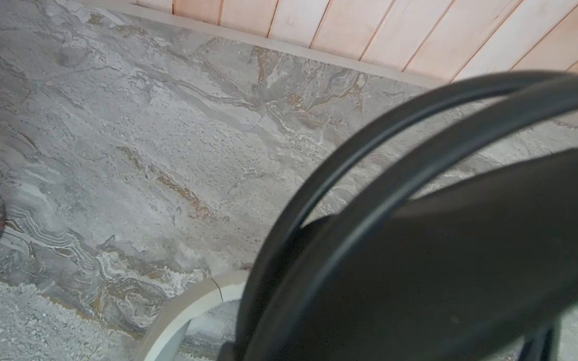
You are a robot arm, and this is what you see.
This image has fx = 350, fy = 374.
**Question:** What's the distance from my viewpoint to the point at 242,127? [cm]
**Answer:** 39.9 cm

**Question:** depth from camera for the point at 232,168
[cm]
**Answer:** 37.5 cm

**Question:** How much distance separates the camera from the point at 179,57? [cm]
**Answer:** 41.2 cm

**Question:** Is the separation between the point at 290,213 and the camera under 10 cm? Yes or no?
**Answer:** yes

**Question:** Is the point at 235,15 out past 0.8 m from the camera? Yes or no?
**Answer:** no

